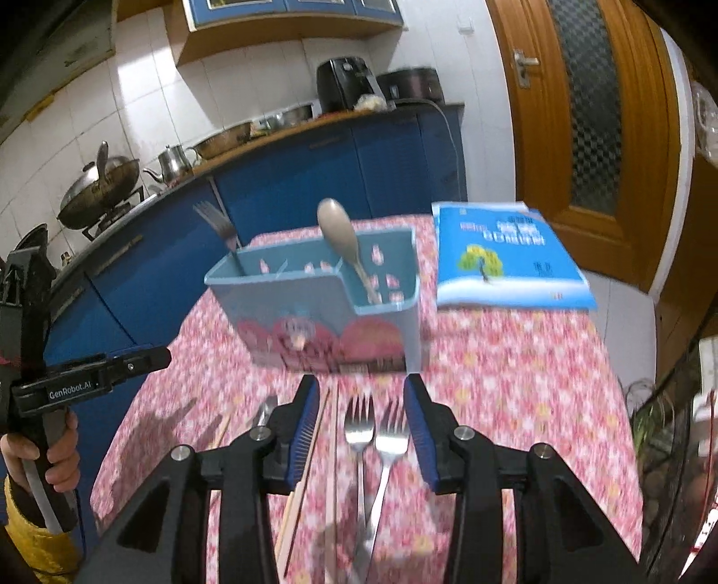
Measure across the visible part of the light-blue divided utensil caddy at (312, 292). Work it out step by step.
Actual size ≈ 12.5 cm
Edges: (308, 239), (319, 372)
Size in the image = sqrt((319 - 308)^2 + (372 - 239)^2) = 133 px
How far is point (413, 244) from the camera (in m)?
0.20
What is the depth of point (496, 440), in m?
0.17
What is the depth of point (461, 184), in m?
1.29
